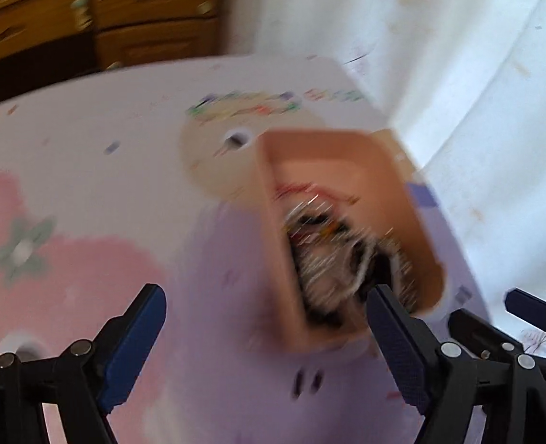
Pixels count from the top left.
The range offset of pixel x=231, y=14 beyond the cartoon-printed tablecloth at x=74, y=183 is 35.0 cm.
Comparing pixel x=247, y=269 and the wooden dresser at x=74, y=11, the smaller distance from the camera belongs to pixel x=247, y=269.
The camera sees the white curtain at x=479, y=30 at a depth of 21.8 cm.
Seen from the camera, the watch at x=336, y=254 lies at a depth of 22.4 cm.
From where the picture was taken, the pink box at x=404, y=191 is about 24.5 cm away.
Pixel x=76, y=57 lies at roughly 57.6 cm from the camera.
